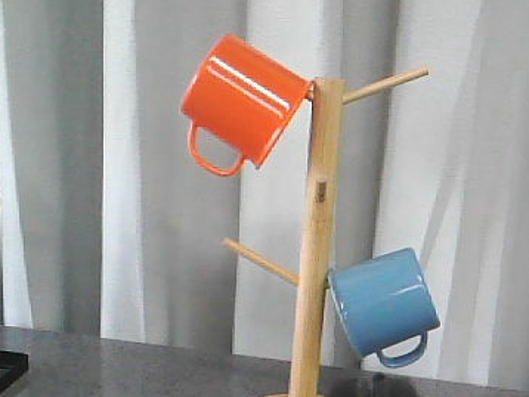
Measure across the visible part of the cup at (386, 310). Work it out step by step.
Physical size ≈ 6.7 cm
Edges: (343, 326), (429, 296)
Size in pixels = √((429 - 343)² + (326 - 296)²) = 91 px
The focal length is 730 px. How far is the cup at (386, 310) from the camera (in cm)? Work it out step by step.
Depth = focal length × physical size / size in pixels = 730 × 6.7 / 91 = 53.7 cm
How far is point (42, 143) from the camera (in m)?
0.702
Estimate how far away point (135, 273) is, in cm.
71.3
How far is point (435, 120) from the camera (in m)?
0.642
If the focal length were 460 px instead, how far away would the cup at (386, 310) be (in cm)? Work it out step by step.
Depth = focal length × physical size / size in pixels = 460 × 6.7 / 91 = 33.9 cm
